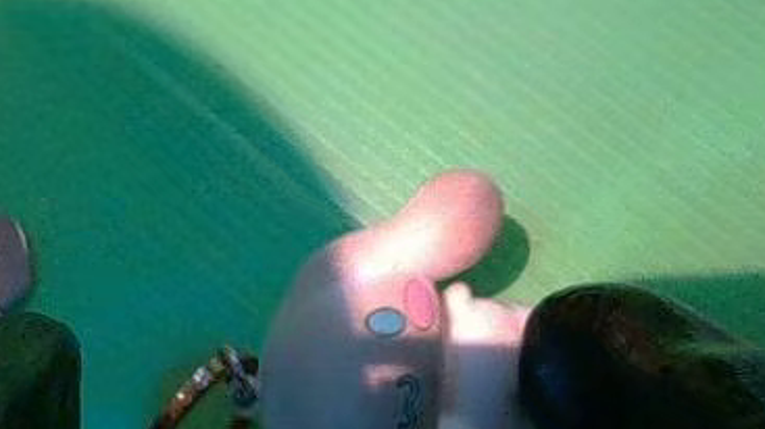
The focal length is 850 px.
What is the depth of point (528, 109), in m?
0.127
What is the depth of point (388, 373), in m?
0.099
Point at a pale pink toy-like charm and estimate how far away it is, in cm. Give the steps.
Pixel: (386, 371)
Edges: (260, 392), (515, 383)
Size in pixels = √((515 - 260)² + (392 - 383)²) = 255 px
Actual size ≈ 3.1 cm
Distance = focal length · actual size / size in pixels = 850 · 3.1 / 255 = 10.3 cm
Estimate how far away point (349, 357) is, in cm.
10.0
